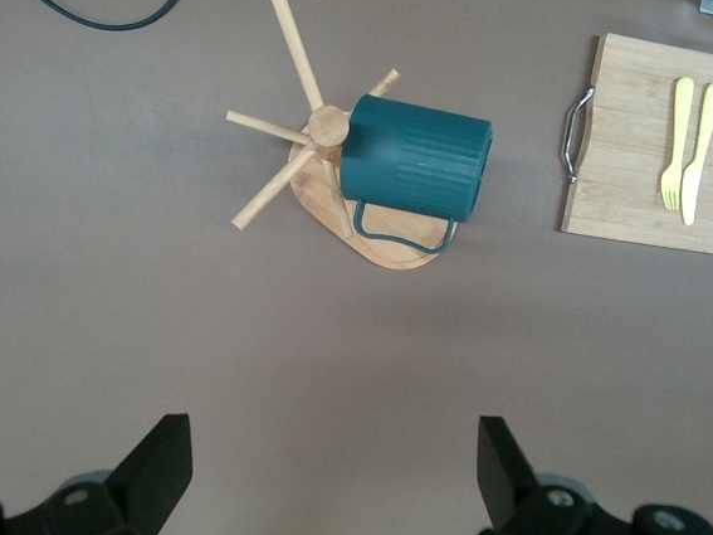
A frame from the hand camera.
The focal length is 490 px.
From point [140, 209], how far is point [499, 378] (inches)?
~19.5 inches
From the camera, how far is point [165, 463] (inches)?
~5.3 inches
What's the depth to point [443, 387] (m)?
~0.638 meters
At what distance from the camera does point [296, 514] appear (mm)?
~650 millimeters
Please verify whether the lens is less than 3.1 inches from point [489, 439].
No
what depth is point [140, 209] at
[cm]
~56.8 centimeters
